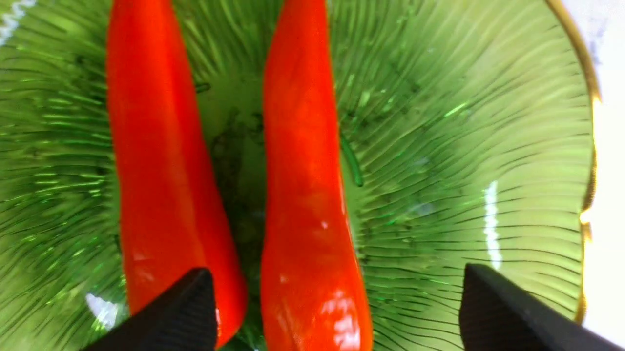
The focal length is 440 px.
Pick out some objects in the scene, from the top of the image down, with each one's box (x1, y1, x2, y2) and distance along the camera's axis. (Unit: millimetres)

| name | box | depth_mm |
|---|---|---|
| red chili pepper | [261, 0, 373, 351] | 146 |
| red chili pepper | [107, 0, 248, 346] | 149 |
| green glass bowl | [0, 0, 599, 351] | 168 |

